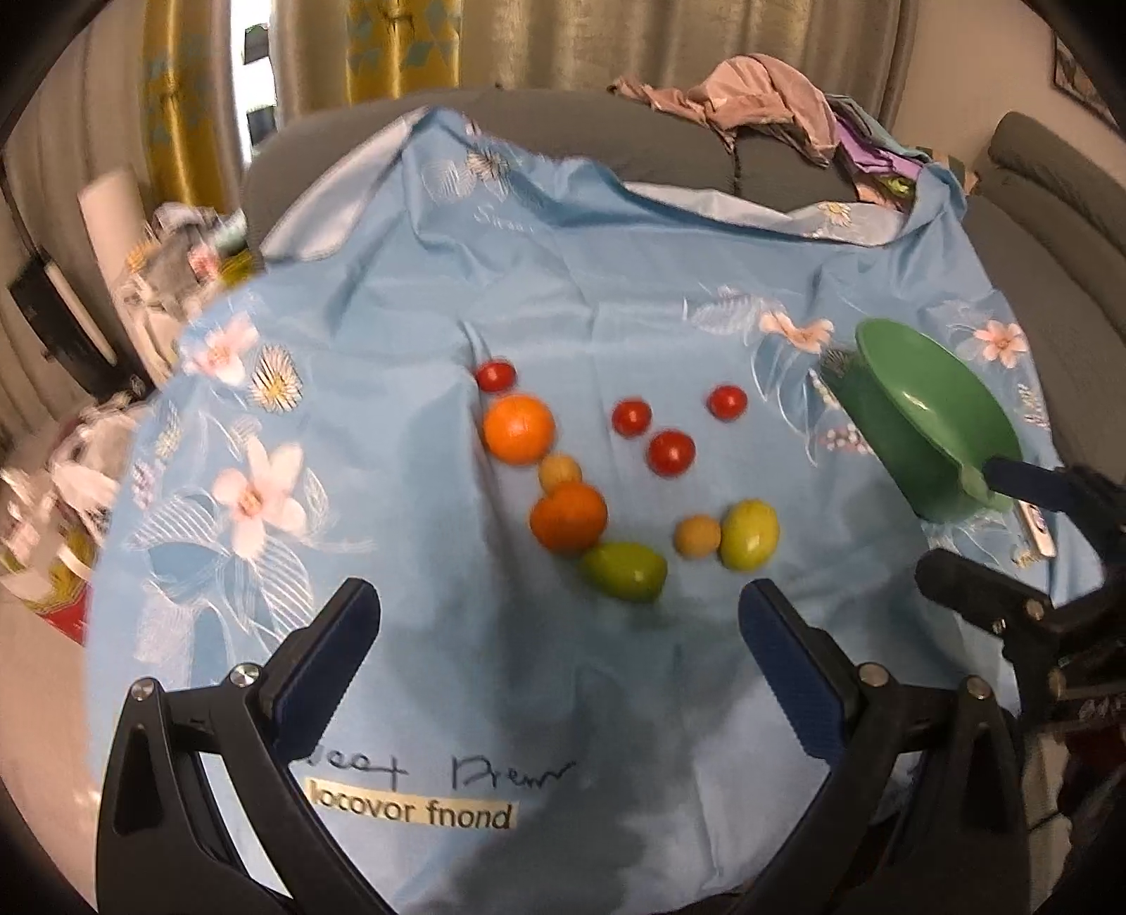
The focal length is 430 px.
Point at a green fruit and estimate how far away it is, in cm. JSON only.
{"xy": [623, 570], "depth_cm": 20.7}
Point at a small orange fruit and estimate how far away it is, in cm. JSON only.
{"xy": [518, 424], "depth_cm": 25.5}
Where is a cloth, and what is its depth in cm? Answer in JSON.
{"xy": [635, 761], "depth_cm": 15.1}
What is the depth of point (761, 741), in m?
0.162
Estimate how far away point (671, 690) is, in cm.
16.5
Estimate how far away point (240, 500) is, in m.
0.232
